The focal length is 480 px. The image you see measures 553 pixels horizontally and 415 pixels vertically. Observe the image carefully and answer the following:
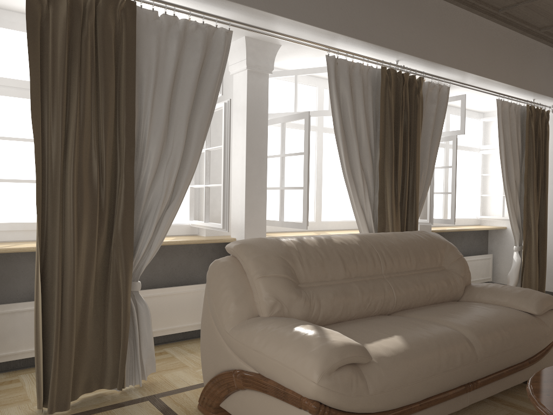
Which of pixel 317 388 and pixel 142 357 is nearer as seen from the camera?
pixel 317 388

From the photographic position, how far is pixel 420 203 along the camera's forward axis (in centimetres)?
434

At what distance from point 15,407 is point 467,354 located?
2325 mm

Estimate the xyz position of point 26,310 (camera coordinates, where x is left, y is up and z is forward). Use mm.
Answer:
(1558, -640, 2981)

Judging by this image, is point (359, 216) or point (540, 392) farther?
point (359, 216)

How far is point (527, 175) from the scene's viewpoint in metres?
5.32

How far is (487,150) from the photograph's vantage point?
247 inches

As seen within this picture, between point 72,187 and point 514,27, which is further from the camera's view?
point 514,27

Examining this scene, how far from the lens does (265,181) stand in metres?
3.73

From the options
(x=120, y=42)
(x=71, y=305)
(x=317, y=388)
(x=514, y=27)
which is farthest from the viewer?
(x=514, y=27)

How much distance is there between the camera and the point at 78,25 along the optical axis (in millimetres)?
2472

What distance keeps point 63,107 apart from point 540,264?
5268 mm

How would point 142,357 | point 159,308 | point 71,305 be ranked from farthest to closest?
1. point 159,308
2. point 142,357
3. point 71,305

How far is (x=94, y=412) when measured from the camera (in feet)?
8.09

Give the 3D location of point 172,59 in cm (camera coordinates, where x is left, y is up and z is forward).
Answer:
(62, 88, 285)

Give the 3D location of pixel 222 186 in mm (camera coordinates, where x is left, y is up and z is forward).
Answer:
(370, 143, 3294)

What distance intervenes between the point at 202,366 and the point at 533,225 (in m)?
4.28

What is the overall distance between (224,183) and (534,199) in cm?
376

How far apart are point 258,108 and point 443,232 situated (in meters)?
2.81

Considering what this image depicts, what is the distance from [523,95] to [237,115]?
3.48m

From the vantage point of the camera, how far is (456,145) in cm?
488

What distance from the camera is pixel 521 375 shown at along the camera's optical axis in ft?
9.01

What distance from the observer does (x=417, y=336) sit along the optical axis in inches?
89.7
